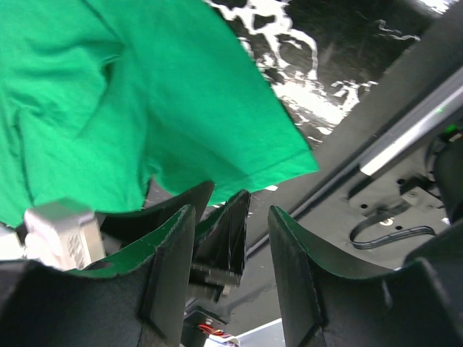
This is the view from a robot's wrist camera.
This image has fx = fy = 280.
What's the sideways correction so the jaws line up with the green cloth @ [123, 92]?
Should be 10.0 cm to the left.

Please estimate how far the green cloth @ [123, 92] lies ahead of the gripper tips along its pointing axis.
About 14.6 cm.

